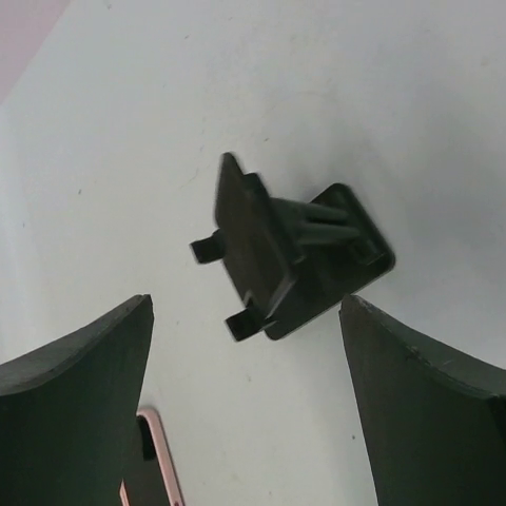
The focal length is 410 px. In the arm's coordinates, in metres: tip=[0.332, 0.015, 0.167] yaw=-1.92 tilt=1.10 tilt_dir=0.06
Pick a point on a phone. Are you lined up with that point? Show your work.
Phone: pixel (150, 484)
Going straight down, the gripper lands at: (393, 292)
Error right in the picture ≈ -0.246 m
Error up in the picture ≈ -0.191 m
Picture right, in the arm's axes = (cos(yaw), sin(yaw)) = (cos(-1.92), sin(-1.92)) = (-0.342, -0.940)
Picture up, in the arm's axes = (-sin(yaw), cos(yaw)) = (0.940, -0.342)
Move = error right × picture right + error up × picture up = -0.246 × (-0.342, -0.940) + (-0.191) × (0.940, -0.342) = (-0.095, 0.297) m
Goal = tip + move = (0.332, 0.015) + (-0.095, 0.297) = (0.237, 0.312) m
Distance to move = √((-0.095)² + 0.297²) = 0.312 m
Lined up (within 0.02 m)? 0.312 ≥ 0.02, so no
